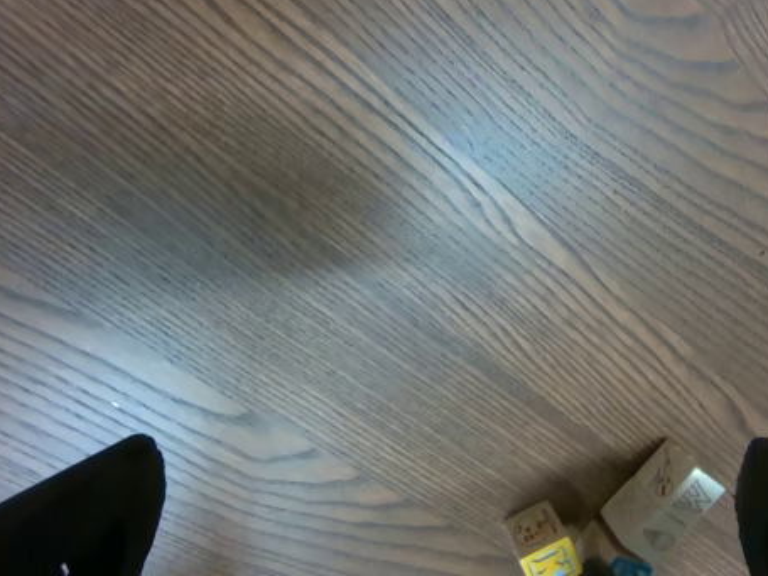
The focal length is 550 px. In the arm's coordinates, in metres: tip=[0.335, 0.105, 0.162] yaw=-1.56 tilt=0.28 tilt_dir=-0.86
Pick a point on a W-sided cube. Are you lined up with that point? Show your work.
W-sided cube: at (670, 492)
Spot straight below the gripper: (364, 246)
Error right in the image ~ 0.162 m
Error up in the image ~ -0.140 m
Image right, in the arm's axes = (cos(yaw), sin(yaw)) = (cos(-1.56), sin(-1.56)) = (0.011, -1.000)
Image up, in the arm's axes = (-sin(yaw), cos(yaw)) = (1.000, 0.011)
Move = error right * image right + error up * image up = 0.162 * (0.011, -1.000) + (-0.140) * (1.000, 0.011) = (-0.138, -0.164) m
Goal = tip + move = (0.335, 0.105) + (-0.138, -0.164) = (0.197, -0.059) m
Length of the move = sqrt((-0.138)**2 + (-0.164)**2) = 0.214 m
Lined up (within 0.02 m)? 0.214 >= 0.02, so no
